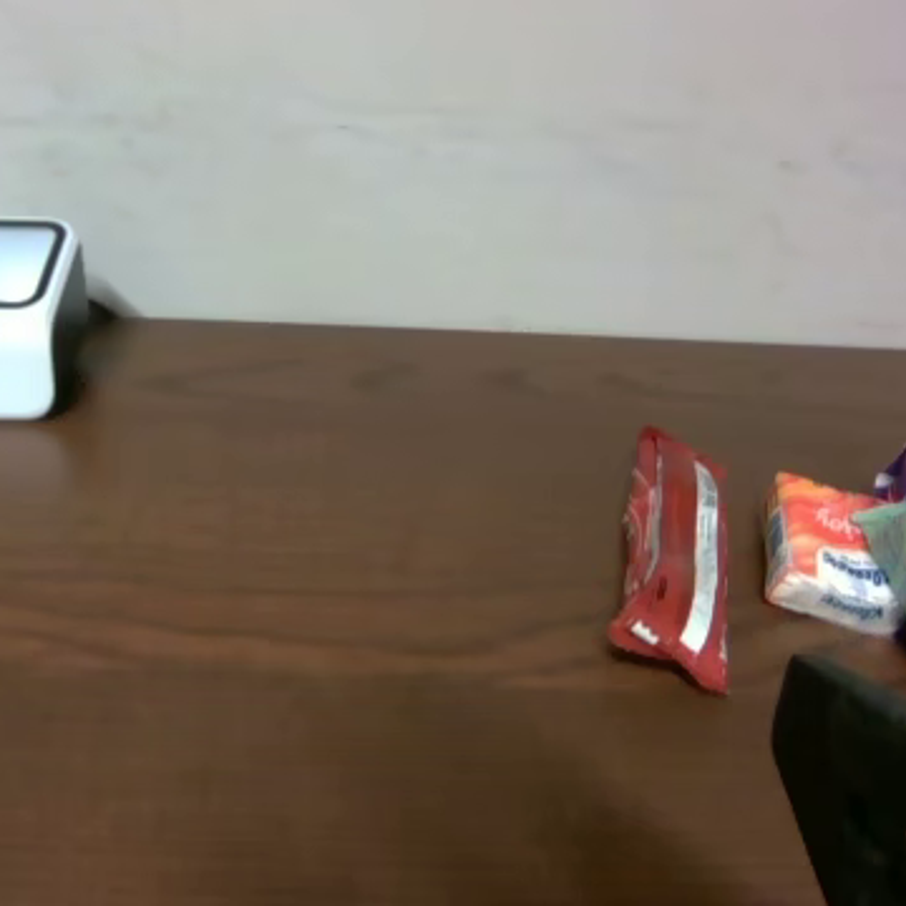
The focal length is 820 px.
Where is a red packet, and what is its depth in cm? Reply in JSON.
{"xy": [665, 627], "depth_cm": 32.0}
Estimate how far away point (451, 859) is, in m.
0.259
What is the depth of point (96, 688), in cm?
31.4
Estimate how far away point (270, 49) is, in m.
0.519
